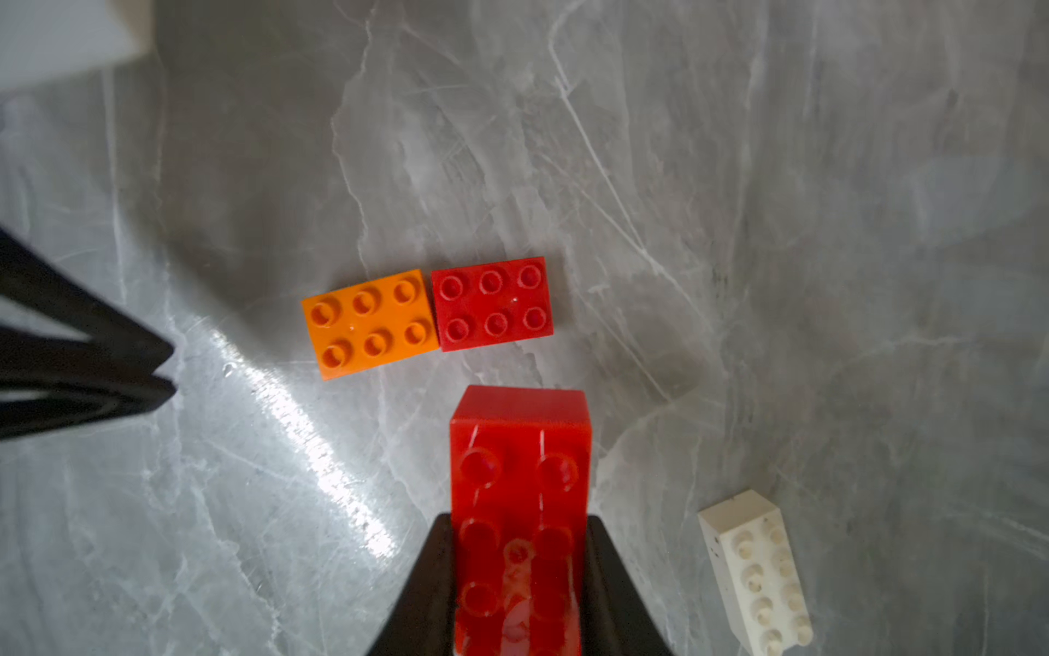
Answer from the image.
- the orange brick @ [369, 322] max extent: 48 mm.
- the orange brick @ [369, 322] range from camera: 149 mm.
